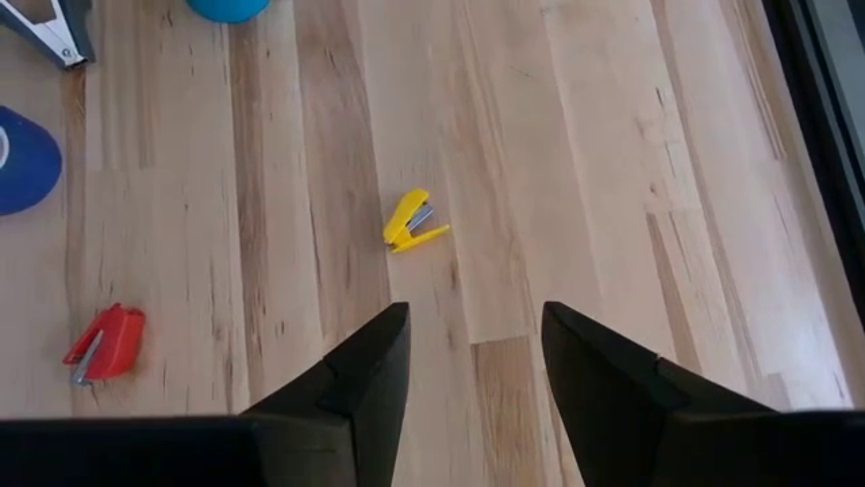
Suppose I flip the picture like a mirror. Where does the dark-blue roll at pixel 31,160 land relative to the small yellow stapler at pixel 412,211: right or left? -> right
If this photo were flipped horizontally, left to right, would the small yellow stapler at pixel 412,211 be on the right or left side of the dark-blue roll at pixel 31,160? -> left
